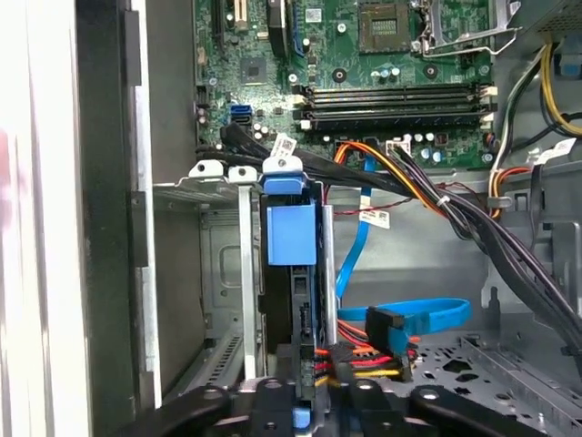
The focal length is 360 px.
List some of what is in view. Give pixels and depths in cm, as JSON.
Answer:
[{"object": "disk", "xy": [293, 274], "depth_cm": 16.5}, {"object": "drive cage", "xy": [223, 274], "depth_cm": 31.4}]

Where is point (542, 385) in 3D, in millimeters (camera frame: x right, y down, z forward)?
(160, 103, 225)

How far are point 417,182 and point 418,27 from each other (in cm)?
14.5

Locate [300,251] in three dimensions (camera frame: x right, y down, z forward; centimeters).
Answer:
(0.5, 1.3, 16.0)

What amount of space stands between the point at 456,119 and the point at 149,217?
24.2cm

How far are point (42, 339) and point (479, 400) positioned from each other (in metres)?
0.360

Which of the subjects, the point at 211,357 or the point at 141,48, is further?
the point at 211,357

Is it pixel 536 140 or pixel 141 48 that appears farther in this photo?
pixel 536 140

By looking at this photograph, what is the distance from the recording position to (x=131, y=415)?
147 mm

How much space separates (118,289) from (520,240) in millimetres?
241

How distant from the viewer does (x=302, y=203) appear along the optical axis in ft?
0.540

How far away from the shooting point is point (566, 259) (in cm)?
26.1

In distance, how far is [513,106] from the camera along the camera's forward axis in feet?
0.952

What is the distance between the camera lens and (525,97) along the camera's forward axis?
0.974 feet

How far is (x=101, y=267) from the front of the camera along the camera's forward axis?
0.479 feet

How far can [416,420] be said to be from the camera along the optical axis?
10.6 cm

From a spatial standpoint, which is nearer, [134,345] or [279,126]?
[134,345]

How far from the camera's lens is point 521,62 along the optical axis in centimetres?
30.1
